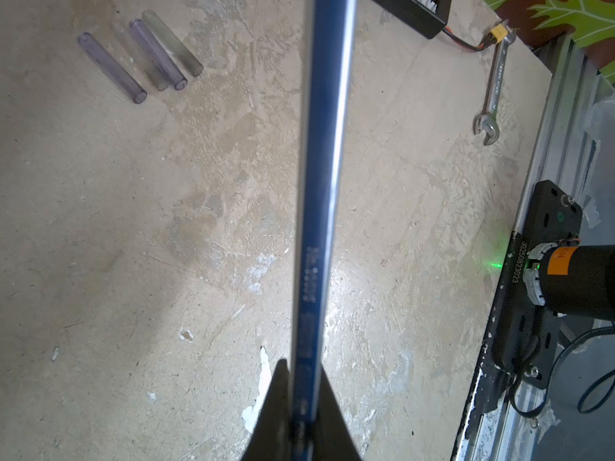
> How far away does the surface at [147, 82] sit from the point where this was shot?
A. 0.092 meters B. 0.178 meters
B
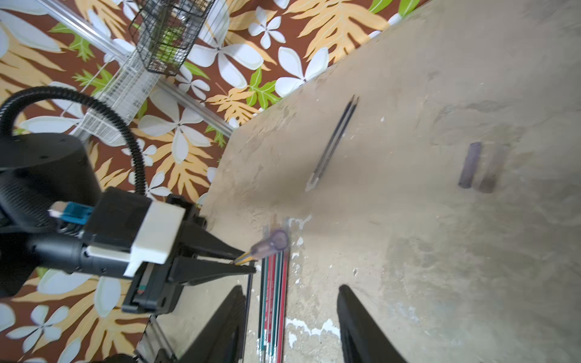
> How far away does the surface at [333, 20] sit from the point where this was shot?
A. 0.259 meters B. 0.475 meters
B
